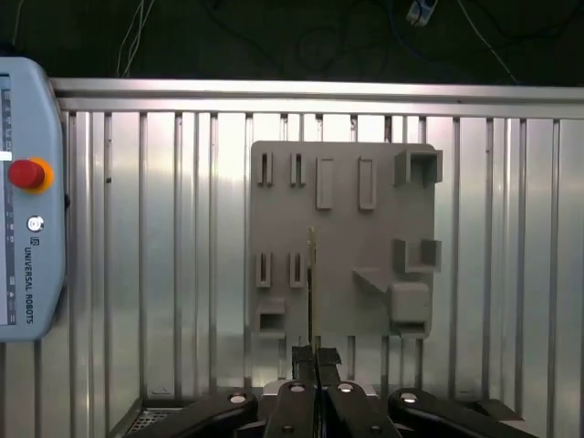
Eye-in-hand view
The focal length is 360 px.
the teach pendant z distance from camera	37.1 cm
ribbed metal table position in the image	(512, 274)
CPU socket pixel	Not in view
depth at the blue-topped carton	Not found
